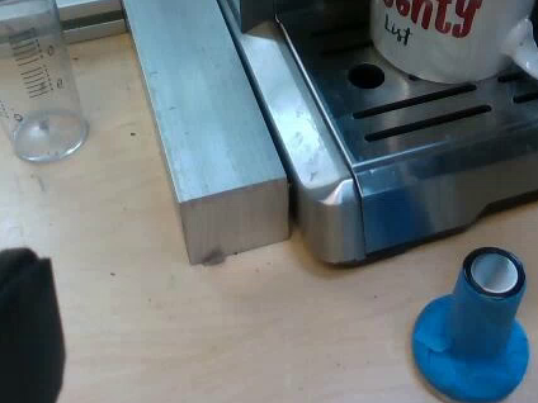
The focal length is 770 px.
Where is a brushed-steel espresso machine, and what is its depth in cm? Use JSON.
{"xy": [322, 186], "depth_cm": 34.6}
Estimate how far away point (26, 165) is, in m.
0.420
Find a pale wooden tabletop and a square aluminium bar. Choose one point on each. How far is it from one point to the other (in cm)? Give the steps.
Pale wooden tabletop: at (126, 224), depth: about 39.5 cm
Square aluminium bar: at (196, 123), depth: about 37.4 cm
Difference in the image plane: about 6.5 cm
Depth difference = 39.5 - 37.4 = 2.1 cm
Distance = sqrt(difference in the image plane^2 + depth difference^2) = sqrt(6.5^2 + 2.1^2) = 6.8 cm
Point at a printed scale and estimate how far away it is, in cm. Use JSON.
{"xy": [34, 70], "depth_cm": 37.2}
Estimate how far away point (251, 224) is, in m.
0.369
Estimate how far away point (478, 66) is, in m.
0.380
